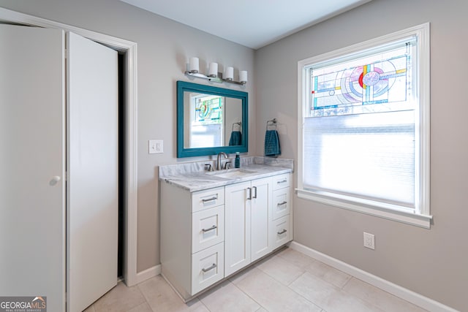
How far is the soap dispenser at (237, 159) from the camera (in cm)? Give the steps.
Endpoints: (237, 151), (237, 168)
Real size: about 19.5 cm
Size in pixels = 168 - 151 = 17 px
Focal length: about 210 px
Depth = focal length * real size / size in pixels = 210 * 19.5 / 17 = 240.9 cm
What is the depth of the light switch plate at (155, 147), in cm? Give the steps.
Endpoints: (148, 146), (163, 146)
Real size: about 14.0 cm
Size in pixels = 163 - 148 = 15 px
Depth = focal length * real size / size in pixels = 210 * 14.0 / 15 = 196.0 cm
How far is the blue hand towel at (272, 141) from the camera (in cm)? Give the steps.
Endpoints: (272, 129), (272, 156)
Real size: about 32.8 cm
Size in pixels = 156 - 129 = 27 px
Depth = focal length * real size / size in pixels = 210 * 32.8 / 27 = 255.1 cm
